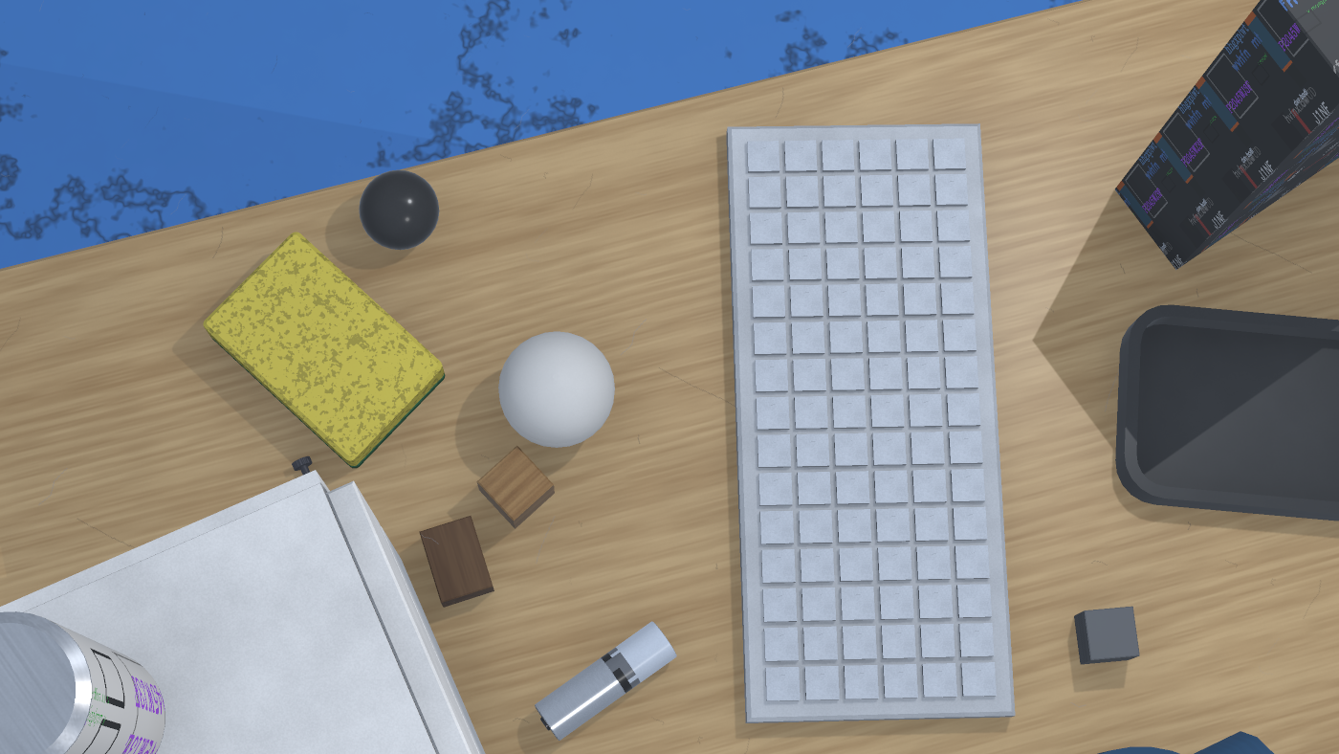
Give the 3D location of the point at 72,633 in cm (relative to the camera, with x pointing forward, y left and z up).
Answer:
(71.8, 19.4, -8.4)

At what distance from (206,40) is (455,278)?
0.967 meters

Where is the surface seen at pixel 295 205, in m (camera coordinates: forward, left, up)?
(1.122, 0.191, 0.087)

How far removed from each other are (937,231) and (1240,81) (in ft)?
0.678

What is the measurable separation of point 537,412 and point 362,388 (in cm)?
9.1

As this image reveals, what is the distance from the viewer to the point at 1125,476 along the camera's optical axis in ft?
3.594

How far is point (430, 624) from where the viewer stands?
3.538ft

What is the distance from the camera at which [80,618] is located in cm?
83.8

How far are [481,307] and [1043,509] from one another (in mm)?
300

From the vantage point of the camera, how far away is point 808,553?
42.34 inches

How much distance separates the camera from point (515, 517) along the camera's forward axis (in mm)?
1065

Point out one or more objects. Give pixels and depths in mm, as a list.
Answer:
- keyboard (867, 425): 1093 mm

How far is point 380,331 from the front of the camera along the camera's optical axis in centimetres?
108.4

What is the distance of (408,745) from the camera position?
83.1 centimetres

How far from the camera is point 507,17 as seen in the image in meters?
2.012

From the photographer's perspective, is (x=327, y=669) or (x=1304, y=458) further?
(x=1304, y=458)
